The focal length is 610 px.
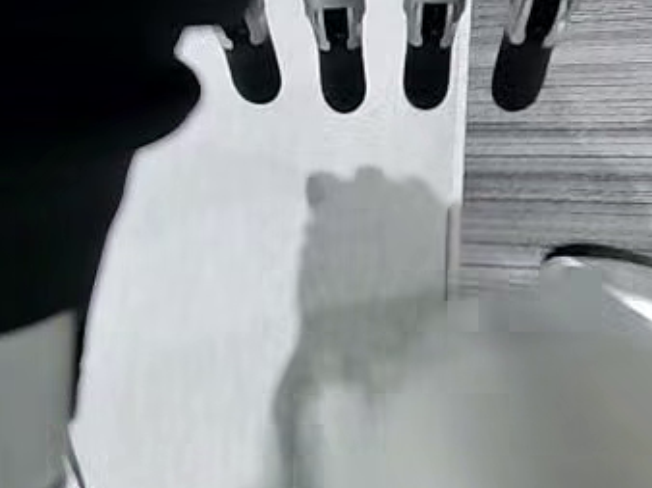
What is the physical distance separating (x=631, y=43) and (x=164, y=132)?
23.65 inches

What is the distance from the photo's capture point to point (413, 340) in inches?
9.19

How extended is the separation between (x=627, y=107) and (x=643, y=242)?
12.6 centimetres

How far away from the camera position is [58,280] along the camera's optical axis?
0.204 ft

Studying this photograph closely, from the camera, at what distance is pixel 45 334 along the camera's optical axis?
64mm

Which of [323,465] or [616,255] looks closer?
[323,465]

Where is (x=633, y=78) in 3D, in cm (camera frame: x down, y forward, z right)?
(-15.5, 54.8, 28.7)

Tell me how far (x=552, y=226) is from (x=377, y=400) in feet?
1.309

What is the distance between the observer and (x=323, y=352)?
23.8 centimetres

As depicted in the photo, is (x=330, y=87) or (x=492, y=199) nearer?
(x=330, y=87)

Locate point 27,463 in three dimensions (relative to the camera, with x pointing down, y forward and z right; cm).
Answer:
(2.3, 6.9, -3.2)

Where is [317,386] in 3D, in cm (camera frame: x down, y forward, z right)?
(5.4, 23.5, -0.3)

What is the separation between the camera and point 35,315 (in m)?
0.062

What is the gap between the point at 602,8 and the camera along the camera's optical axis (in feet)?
1.833

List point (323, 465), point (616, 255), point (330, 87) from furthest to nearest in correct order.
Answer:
1. point (616, 255)
2. point (323, 465)
3. point (330, 87)

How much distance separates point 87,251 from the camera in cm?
6.4

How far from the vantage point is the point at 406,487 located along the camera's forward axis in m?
0.193

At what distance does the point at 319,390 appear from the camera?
235 millimetres

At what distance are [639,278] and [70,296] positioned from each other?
1.847 ft

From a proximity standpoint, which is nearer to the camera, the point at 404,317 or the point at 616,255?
the point at 404,317

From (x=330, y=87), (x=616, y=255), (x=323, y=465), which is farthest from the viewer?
(x=616, y=255)

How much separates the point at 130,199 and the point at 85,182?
194 millimetres
